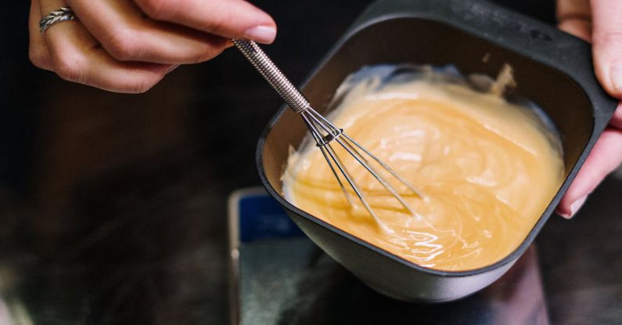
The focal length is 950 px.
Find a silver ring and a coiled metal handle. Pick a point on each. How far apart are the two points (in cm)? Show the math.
Silver ring: at (56, 18), depth ~ 45.9 cm
Coiled metal handle: at (272, 75), depth ~ 44.7 cm
Gap in the image plane ~ 10.8 cm
Depth gap = 45.9 - 44.7 = 1.2 cm
Total distance = sqrt(gap in the image plane**2 + depth gap**2) = sqrt(10.8**2 + 1.2**2) = 10.9 cm
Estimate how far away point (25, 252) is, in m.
0.611
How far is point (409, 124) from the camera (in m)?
0.551
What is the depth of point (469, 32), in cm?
53.1
